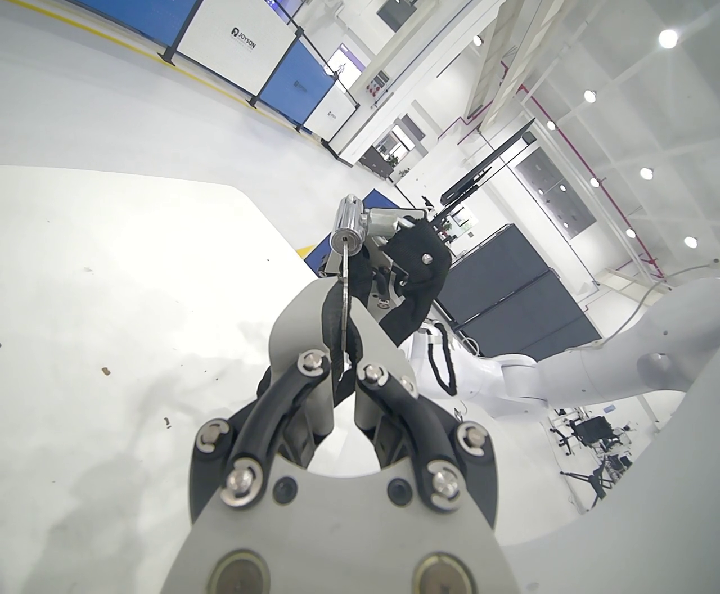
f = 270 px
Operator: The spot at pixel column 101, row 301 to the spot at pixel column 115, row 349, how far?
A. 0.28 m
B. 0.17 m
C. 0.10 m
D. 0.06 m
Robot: D
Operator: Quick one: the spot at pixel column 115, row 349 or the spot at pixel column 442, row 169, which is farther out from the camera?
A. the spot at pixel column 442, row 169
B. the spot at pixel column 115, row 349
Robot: A
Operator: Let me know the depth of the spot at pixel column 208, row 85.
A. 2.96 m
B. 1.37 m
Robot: A
